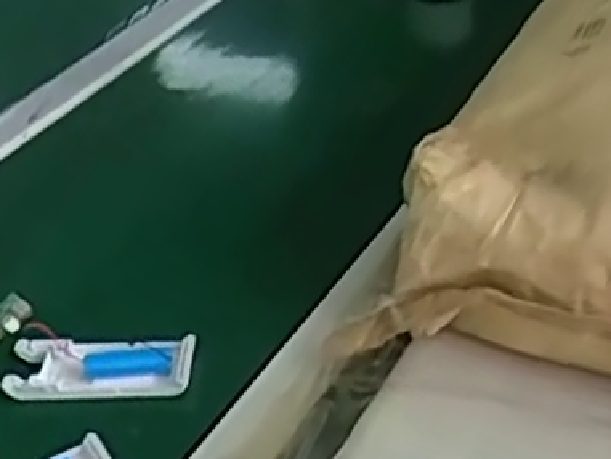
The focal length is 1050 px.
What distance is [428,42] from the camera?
0.99 m

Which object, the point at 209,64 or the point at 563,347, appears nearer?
the point at 563,347

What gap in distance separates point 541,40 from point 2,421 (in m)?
0.38

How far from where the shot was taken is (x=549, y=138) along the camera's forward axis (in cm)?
54.4

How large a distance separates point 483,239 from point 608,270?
0.06 meters

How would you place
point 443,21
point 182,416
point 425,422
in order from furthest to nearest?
point 443,21, point 182,416, point 425,422

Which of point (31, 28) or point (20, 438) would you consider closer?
point (20, 438)

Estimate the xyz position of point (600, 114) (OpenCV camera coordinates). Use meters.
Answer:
(0.146, -0.057, 0.531)

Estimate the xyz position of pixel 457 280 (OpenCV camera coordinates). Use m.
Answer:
(0.077, 0.026, 0.534)

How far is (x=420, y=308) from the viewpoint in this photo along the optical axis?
1.772ft

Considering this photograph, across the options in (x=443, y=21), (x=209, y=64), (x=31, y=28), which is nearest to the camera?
(x=443, y=21)

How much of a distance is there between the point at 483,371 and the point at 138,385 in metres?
0.19

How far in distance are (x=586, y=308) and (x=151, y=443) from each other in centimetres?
24.1

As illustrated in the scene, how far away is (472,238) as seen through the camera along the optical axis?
532 millimetres

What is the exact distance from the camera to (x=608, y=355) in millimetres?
527

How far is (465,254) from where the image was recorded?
530mm

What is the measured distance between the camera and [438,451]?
0.51 metres

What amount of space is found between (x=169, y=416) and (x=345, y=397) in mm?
102

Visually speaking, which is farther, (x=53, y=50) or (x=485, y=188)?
(x=53, y=50)

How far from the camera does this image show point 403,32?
98.8 cm

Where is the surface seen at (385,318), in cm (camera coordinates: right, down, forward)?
(4.2, 4.7, 55.1)

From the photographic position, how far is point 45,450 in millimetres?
578

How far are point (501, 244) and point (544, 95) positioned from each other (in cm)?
9.3
